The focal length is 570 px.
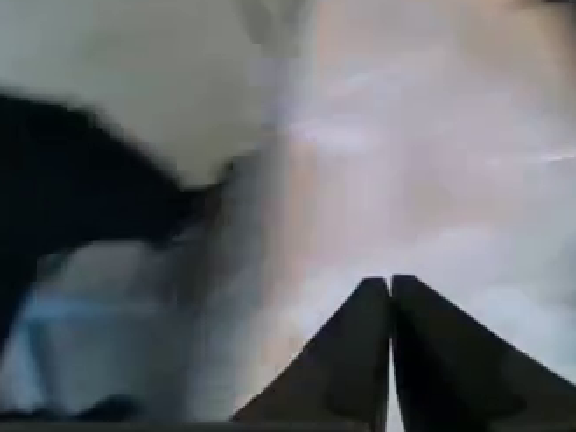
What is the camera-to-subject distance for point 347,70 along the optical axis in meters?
0.330

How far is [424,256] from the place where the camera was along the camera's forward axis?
280 mm

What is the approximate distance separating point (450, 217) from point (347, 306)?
208mm

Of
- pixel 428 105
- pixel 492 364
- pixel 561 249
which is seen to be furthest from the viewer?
pixel 428 105

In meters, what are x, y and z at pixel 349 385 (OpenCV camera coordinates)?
(0.007, 0.019, 0.063)

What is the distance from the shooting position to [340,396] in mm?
61

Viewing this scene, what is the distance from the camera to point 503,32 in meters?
0.298

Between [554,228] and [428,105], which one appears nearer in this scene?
[554,228]

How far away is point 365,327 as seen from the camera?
79 millimetres

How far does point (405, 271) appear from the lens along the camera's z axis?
282 mm

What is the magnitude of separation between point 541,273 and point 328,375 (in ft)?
0.729

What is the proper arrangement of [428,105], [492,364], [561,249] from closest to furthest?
[492,364]
[561,249]
[428,105]

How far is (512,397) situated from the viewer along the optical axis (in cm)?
6.0

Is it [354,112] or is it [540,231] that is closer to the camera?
[540,231]

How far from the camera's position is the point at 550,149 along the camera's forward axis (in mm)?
270

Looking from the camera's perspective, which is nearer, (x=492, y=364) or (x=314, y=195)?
(x=492, y=364)

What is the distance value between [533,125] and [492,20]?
6.8 cm

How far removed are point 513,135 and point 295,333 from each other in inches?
5.95

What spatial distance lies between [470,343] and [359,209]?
230 mm

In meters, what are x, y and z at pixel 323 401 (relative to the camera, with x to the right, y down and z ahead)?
(0.004, 0.020, 0.061)

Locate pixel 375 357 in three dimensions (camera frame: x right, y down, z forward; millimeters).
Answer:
(11, 18, 70)

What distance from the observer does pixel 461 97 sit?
29.7cm

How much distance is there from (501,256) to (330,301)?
89 millimetres
